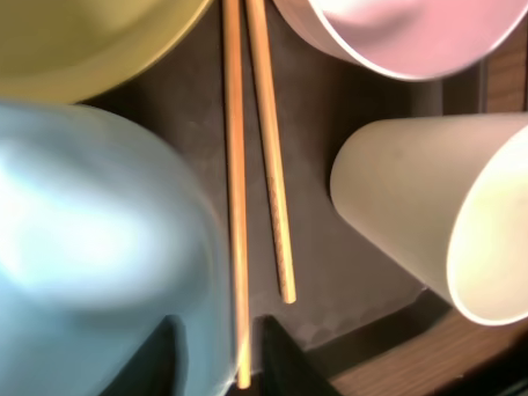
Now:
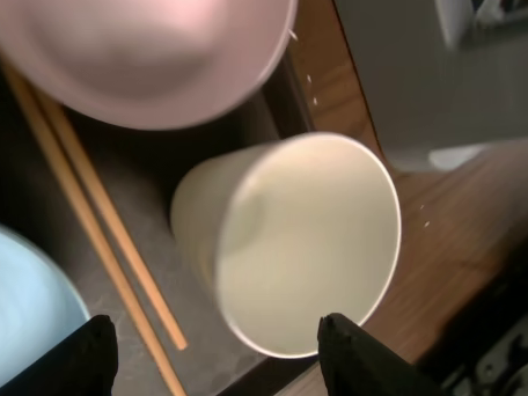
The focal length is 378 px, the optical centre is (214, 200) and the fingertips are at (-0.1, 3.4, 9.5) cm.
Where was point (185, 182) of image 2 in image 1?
[358, 139]
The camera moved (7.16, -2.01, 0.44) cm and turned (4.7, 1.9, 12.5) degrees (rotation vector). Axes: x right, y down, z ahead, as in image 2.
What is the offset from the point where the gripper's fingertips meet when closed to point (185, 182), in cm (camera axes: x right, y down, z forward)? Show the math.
Match in image 1: (358, 139)
Lens distortion: small
Corrected for the turn = (358, 139) rotated by (-4.7, -1.9, -12.5) degrees = (329, 143)
Parallax in x = 329 - 185 = 144 px
Pixels from centre = 329 - 214 = 115 px
Depth = (focal length * move right - pixels from centre * move ahead) / parallax = (378 * 7.16 - 115 * 0.44) / 144 = (2706.48 - 50.6) / 144 = 2655.88 / 144 = 18.4 cm
Right of the camera = (x - centre x) * depth / focal length = (185 - 214) * 18.4 / 378 = -1.4 cm
Down from the camera = (y - centre y) * depth / focal length = (182 - 200) * 18.4 / 378 = -0.9 cm
From the fingertips = (right, down, depth) - fingertips = (-1.4, -0.9, 18.4) - (-0.1, 3.4, 9.5) = (-1.3, -4.3, 8.9) cm
Between the fingers? no
